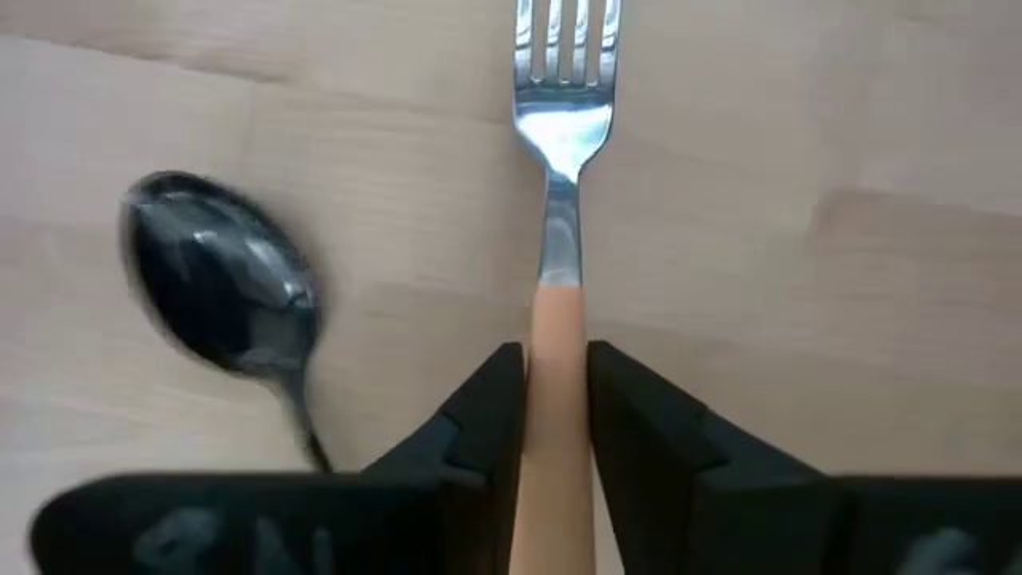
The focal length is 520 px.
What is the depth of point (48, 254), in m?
0.133
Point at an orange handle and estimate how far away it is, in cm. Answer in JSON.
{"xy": [551, 545], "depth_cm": 9.4}
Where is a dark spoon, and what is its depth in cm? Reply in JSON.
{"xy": [217, 269], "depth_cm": 11.9}
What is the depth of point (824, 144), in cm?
13.8
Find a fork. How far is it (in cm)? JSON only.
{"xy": [562, 104], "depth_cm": 12.3}
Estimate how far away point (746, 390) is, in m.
0.138
